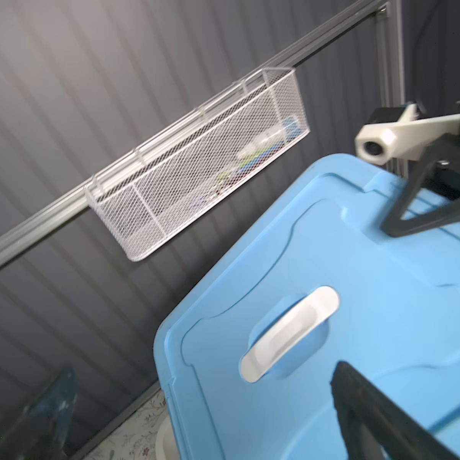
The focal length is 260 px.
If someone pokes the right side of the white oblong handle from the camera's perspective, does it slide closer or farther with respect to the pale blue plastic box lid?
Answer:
Farther.
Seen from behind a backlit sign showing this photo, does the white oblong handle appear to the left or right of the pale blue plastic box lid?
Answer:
Right.
